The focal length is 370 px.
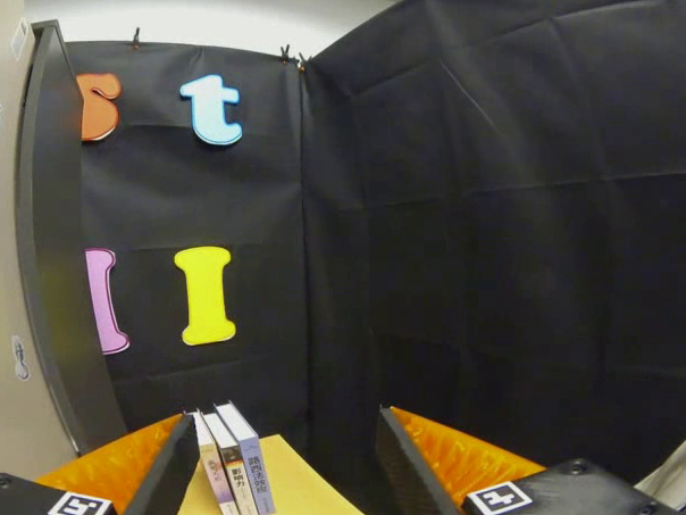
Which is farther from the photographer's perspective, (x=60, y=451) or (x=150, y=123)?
(x=150, y=123)

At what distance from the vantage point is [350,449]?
1.058 metres

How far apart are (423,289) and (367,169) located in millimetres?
401

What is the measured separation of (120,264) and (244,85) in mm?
811

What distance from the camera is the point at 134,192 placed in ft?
2.844

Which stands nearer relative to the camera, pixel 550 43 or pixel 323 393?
pixel 550 43

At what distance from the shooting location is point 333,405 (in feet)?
3.705

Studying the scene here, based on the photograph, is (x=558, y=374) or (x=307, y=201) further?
(x=307, y=201)

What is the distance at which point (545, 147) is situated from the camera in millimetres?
579

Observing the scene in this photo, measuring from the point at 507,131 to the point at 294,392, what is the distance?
110.1cm

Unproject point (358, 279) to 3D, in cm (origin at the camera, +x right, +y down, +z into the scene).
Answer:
(4.5, 6.9, 103.1)

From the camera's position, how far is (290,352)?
3.892ft

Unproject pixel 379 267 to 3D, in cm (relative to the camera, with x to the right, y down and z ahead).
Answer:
(9.9, 3.1, 96.4)

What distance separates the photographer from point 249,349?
1.088m

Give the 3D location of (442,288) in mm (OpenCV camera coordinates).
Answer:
(226, 78, 799)

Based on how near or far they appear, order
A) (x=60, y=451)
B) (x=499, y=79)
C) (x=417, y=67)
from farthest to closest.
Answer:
(x=417, y=67) > (x=499, y=79) > (x=60, y=451)

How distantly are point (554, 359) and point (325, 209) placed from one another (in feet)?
2.708

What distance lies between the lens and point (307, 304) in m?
1.241

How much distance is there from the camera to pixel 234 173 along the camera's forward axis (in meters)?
1.084

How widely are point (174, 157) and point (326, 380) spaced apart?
94.0 cm

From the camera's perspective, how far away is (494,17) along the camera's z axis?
586 mm

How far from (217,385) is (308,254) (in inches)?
22.68

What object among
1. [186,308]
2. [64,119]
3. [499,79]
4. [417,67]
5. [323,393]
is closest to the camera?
[64,119]
